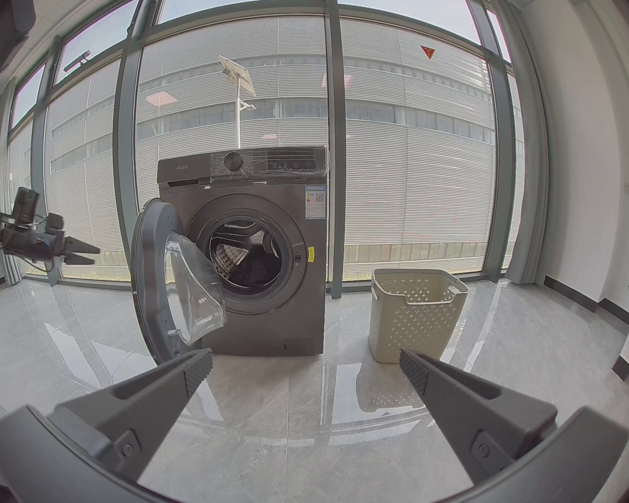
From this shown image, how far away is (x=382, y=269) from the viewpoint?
88.6cm

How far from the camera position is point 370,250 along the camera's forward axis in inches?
53.79

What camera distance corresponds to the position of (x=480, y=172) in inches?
50.10

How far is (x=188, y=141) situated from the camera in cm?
106.7

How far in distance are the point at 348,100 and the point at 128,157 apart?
151.8 centimetres

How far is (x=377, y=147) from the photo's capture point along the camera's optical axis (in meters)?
1.162

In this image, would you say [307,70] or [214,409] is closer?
[214,409]

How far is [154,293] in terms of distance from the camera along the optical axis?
0.903 feet

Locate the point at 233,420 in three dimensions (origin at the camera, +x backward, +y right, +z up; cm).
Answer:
(-50.8, -25.4, -55.4)

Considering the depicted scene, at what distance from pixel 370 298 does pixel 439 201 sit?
2.769 ft

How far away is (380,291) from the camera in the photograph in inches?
28.23

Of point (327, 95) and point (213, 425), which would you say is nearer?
point (213, 425)

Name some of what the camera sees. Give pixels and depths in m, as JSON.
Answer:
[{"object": "drum", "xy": [253, 262], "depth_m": 0.766}, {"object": "basket", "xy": [415, 312], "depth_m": 0.680}]

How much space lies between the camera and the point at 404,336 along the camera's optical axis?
71.6 centimetres

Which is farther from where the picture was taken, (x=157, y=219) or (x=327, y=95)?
(x=327, y=95)

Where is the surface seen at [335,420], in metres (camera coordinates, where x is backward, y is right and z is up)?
(-0.539, 0.076, -0.546)

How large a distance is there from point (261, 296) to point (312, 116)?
108.8 centimetres

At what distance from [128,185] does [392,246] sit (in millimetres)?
1906
